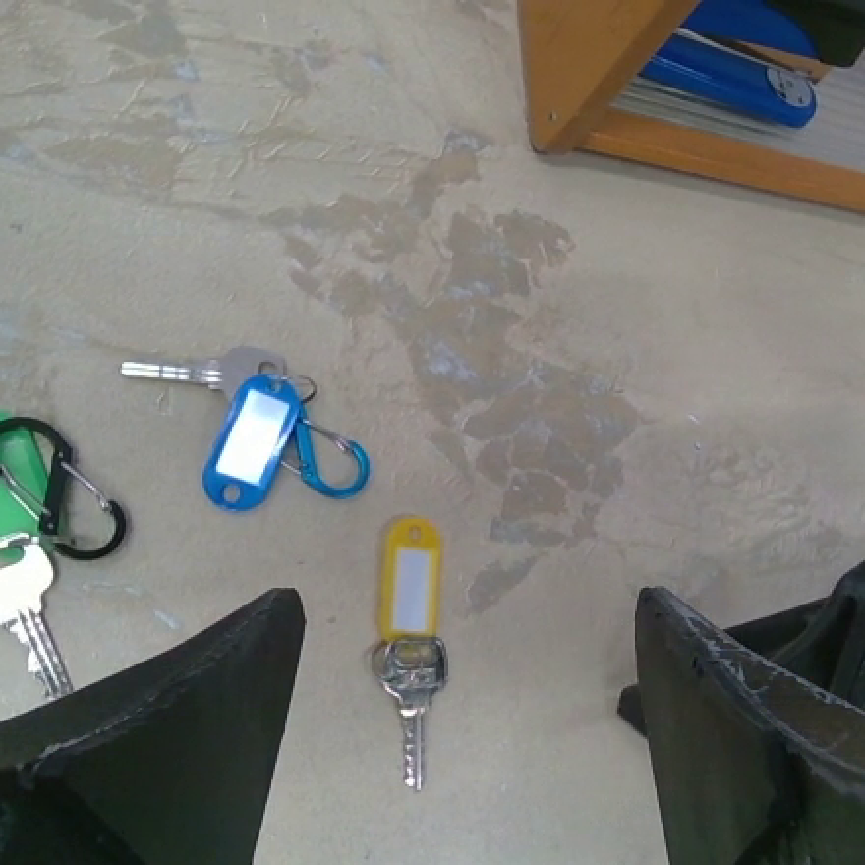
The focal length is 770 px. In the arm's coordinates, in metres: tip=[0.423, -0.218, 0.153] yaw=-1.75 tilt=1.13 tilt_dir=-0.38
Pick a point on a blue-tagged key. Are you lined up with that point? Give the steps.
Blue-tagged key: pixel (254, 433)
Where the gripper would land if lowered vertically: (328, 637)
Offset right in the image: about -0.032 m
Offset up in the image: about 0.066 m
Image right, in the arm's axes = (cos(yaw), sin(yaw)) = (cos(-1.75), sin(-1.75)) = (-0.178, -0.984)
Image up, in the arm's axes = (-sin(yaw), cos(yaw)) = (0.984, -0.178)
Move = offset right * image right + offset up * image up = -0.032 * (-0.178, -0.984) + 0.066 * (0.984, -0.178) = (0.071, 0.020) m
Goal = tip + move = (0.423, -0.218) + (0.071, 0.020) = (0.494, -0.198) m
Length of the move = sqrt(0.071^2 + 0.020^2) = 0.074 m
Lined up (within 0.02 m)? 0.074 >= 0.02, so no
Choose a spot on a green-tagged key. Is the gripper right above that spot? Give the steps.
Green-tagged key: pixel (8, 516)
Where the gripper would land if lowered vertically: (328, 637)
Offset right in the image: about -0.100 m
Offset up in the image: about 0.033 m
Image right, in the arm's axes = (cos(yaw), sin(yaw)) = (cos(-1.75), sin(-1.75)) = (-0.178, -0.984)
Image up, in the arm's axes = (-sin(yaw), cos(yaw)) = (0.984, -0.178)
Move = offset right * image right + offset up * image up = -0.100 * (-0.178, -0.984) + 0.033 * (0.984, -0.178) = (0.050, 0.093) m
Goal = tip + move = (0.423, -0.218) + (0.050, 0.093) = (0.473, -0.125) m
Length of the move = sqrt(0.050^2 + 0.093^2) = 0.106 m
Lined up (within 0.02 m)? 0.106 >= 0.02, so no
